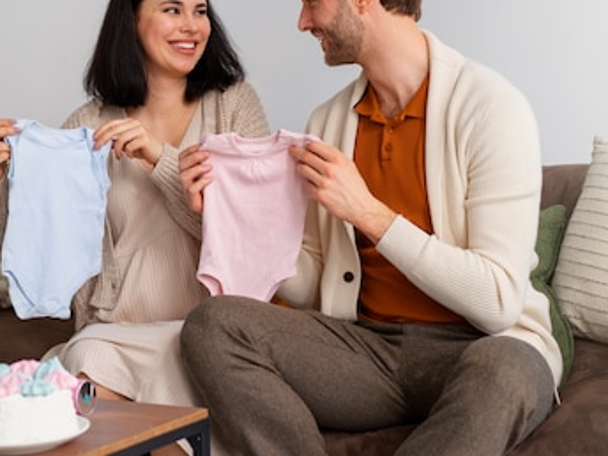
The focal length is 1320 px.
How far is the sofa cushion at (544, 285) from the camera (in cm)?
261.9
